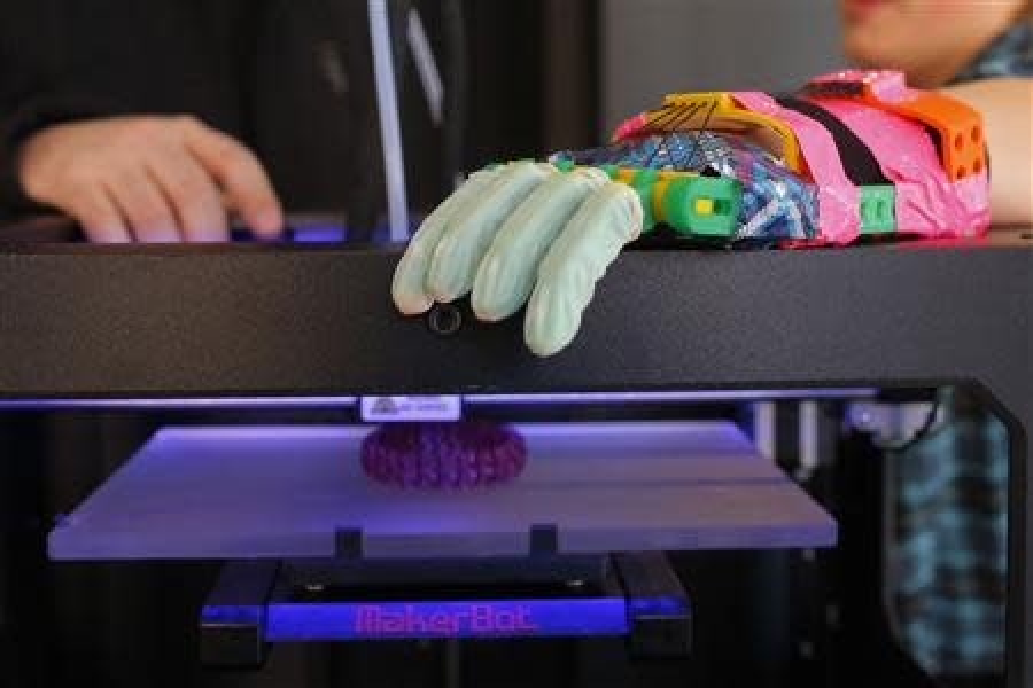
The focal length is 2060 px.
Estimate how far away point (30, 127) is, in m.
0.963
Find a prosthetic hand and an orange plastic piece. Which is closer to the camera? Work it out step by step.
Prosthetic hand: at (701, 196), depth ≈ 65.7 cm
Orange plastic piece: at (919, 108), depth ≈ 72.9 cm
Compare the depths: 65.7 < 72.9
Closer to the camera: prosthetic hand
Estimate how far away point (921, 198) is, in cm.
71.6
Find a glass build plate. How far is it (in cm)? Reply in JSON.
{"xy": [496, 519], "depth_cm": 77.6}
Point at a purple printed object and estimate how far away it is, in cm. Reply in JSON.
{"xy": [444, 455], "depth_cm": 82.0}
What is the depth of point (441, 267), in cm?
63.6
